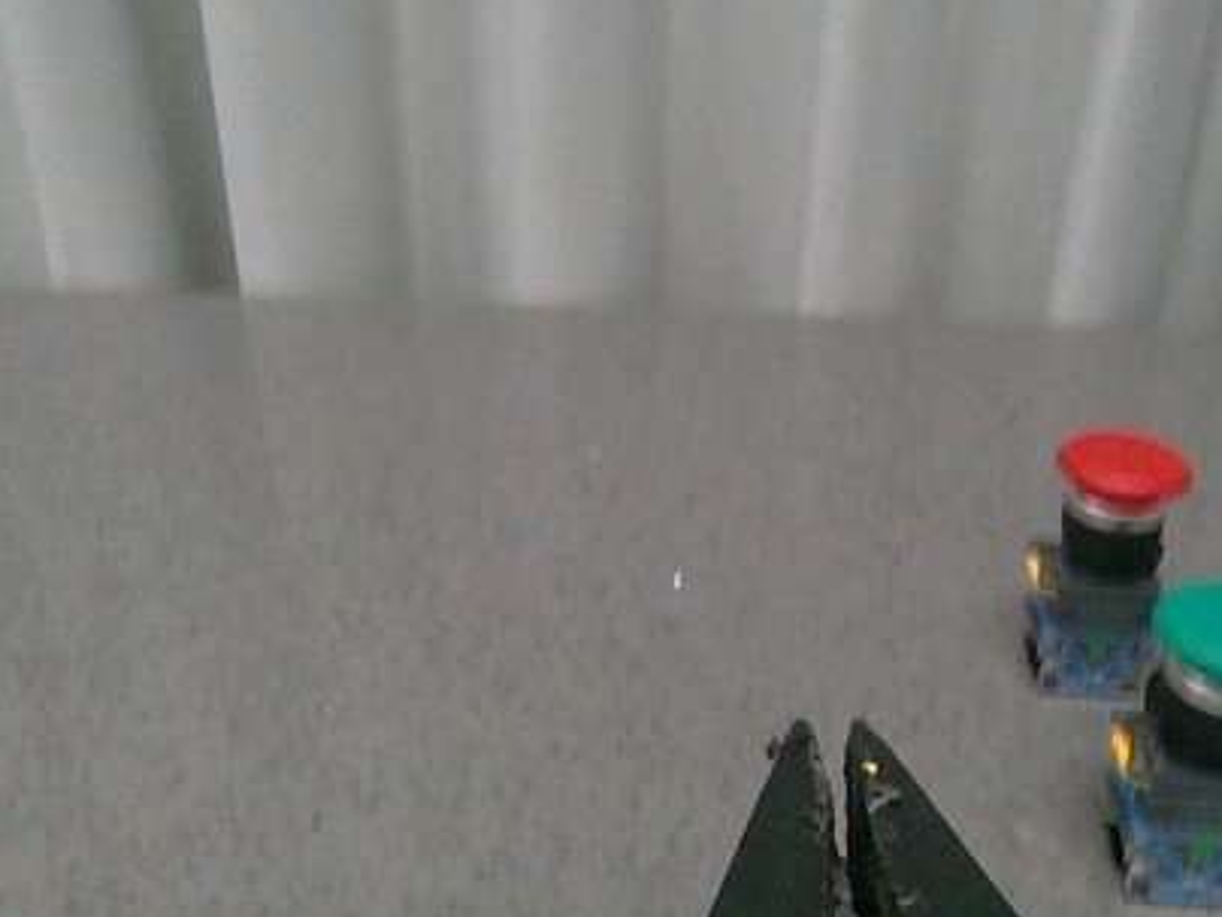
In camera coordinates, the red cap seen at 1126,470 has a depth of thirty-five centimetres.
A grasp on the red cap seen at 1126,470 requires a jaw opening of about four centimetres.
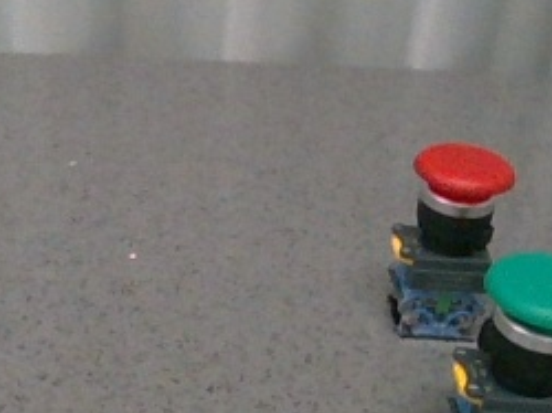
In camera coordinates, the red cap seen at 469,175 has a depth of thirty-four centimetres.
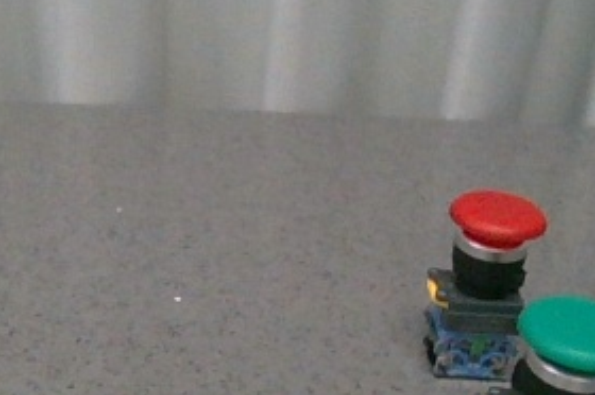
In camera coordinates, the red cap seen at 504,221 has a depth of thirty-four centimetres.
